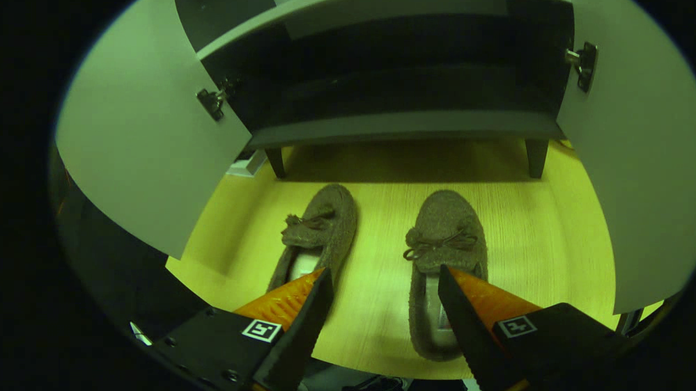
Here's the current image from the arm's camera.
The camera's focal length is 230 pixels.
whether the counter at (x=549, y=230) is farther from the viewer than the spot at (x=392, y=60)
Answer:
No.
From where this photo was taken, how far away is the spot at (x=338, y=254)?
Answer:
277 mm.
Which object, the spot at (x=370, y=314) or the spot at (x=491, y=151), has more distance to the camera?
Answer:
The spot at (x=491, y=151).
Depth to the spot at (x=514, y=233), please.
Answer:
237 mm.
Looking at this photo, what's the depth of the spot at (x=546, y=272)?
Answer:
187 mm.
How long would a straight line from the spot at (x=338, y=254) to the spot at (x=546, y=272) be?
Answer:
280 mm.
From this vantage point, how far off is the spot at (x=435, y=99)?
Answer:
249 mm.
